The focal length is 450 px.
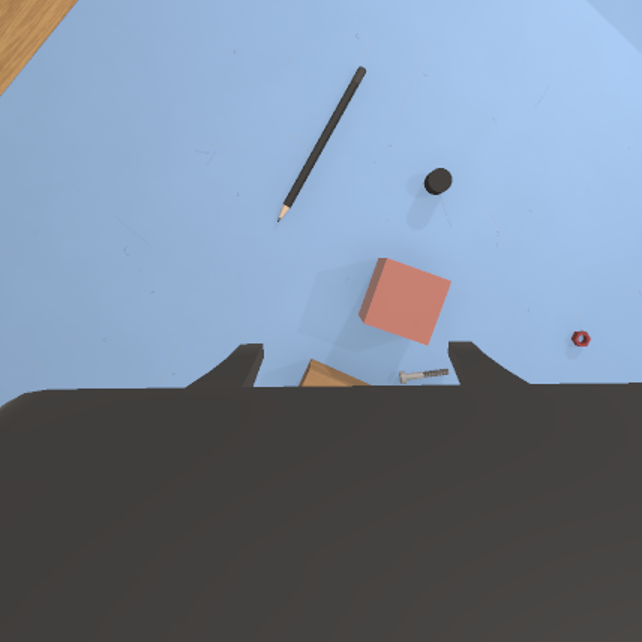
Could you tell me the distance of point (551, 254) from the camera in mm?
389

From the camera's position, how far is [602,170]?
1.241 ft

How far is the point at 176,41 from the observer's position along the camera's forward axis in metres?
0.366

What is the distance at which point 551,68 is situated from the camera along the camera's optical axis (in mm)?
366

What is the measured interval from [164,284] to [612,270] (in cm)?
39.9

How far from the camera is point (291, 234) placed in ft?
1.273

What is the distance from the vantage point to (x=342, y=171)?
38.0 cm

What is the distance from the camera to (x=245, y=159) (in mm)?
379

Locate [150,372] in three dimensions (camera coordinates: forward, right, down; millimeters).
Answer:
(406, -149, 43)

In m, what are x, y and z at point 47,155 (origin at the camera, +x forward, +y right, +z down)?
(0.380, -0.229, -0.141)

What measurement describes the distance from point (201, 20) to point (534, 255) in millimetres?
349

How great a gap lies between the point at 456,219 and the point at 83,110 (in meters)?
0.330

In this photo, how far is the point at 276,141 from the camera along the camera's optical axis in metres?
0.377

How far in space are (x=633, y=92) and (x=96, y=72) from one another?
0.461 metres

